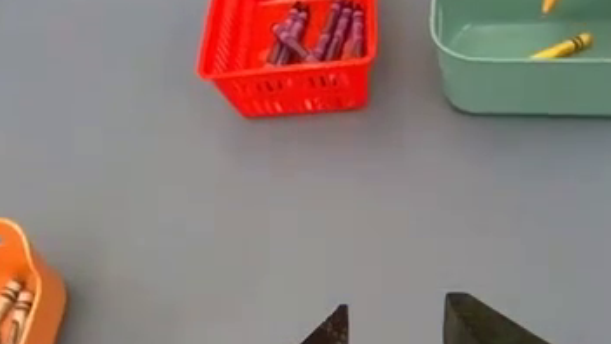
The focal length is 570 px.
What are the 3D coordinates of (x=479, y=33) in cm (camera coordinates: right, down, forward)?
(12.7, -10.0, 41.3)

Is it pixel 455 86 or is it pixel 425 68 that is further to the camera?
pixel 425 68

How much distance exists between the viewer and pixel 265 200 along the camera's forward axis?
1.203ft

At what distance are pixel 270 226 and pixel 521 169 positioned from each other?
160mm

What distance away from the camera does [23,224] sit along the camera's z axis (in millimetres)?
393

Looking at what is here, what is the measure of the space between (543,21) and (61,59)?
384mm

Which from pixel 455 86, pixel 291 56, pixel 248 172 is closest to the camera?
pixel 455 86

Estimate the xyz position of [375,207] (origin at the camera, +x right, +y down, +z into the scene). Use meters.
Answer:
(0.044, 0.022, 0.348)

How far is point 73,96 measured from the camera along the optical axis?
460 millimetres

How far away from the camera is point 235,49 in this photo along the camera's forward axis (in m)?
0.423

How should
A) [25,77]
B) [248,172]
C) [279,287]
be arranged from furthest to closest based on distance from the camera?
[25,77], [248,172], [279,287]

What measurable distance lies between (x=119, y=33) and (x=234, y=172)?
0.194 m

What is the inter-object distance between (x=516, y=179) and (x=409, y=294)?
0.328 ft

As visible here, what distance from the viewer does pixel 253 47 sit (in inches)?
17.69

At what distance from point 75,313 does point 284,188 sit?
0.494 feet

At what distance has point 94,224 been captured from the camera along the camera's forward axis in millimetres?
382

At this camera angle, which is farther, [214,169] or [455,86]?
[214,169]

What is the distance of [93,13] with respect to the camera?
0.519 m

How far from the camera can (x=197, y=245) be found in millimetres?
357

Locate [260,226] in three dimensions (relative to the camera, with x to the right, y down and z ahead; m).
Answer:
(-0.028, 0.035, 0.357)

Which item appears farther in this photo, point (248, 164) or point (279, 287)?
point (248, 164)

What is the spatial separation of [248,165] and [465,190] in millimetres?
145

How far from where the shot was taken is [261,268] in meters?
0.339
